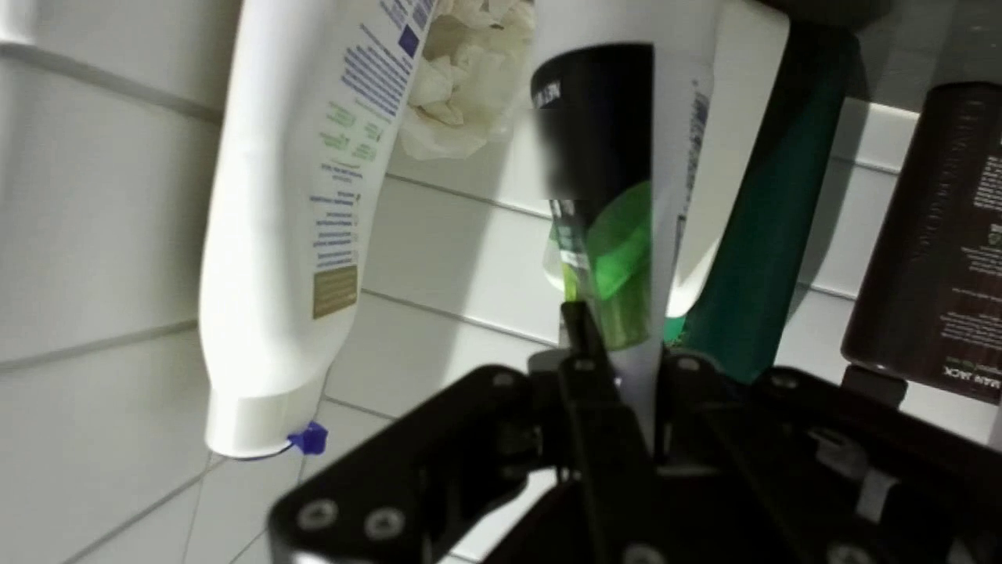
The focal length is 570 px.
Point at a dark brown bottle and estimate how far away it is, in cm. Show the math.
Pixel: (931, 250)
Opposite edges: (921, 112), (921, 383)
Apparent span = 383 - 112 = 271 px
Real span ~ 12.9 cm
Depth = focal length * real span / apparent span = 570 * 12.9 / 271 = 27.1 cm
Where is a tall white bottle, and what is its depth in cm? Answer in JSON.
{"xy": [282, 204], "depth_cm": 17.0}
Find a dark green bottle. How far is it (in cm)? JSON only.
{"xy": [776, 227], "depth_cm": 24.5}
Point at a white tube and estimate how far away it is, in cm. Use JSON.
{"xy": [684, 117], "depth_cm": 13.4}
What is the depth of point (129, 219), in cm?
16.3
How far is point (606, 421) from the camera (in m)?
0.100
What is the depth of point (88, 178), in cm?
14.6
